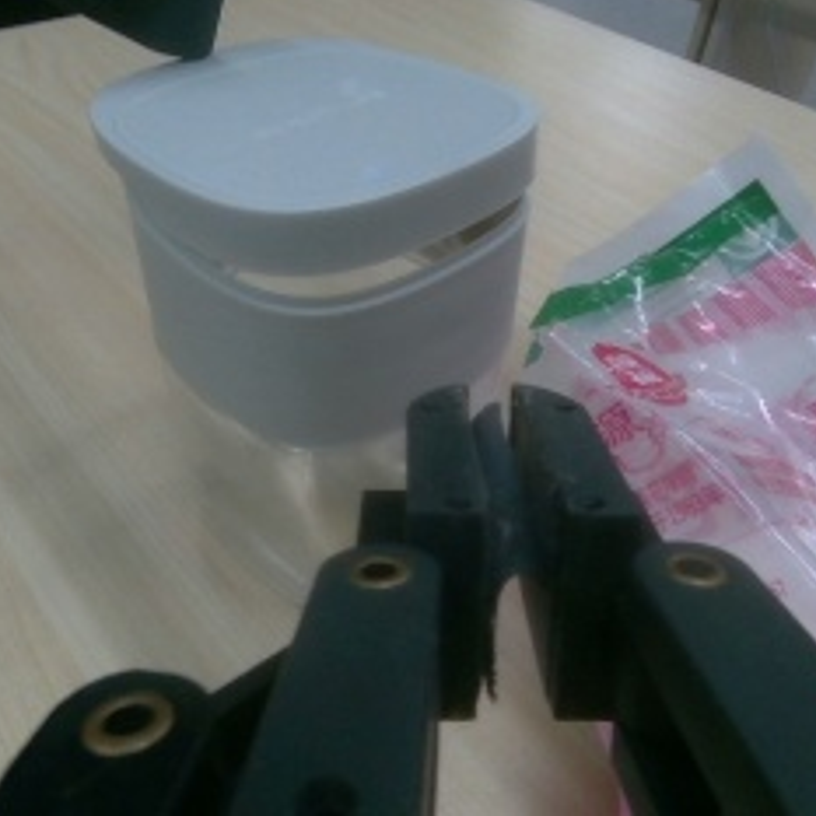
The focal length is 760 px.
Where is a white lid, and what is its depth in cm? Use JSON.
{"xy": [309, 155], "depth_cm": 14.2}
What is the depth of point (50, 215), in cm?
32.7
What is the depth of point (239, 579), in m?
0.21
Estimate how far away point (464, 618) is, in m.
0.07
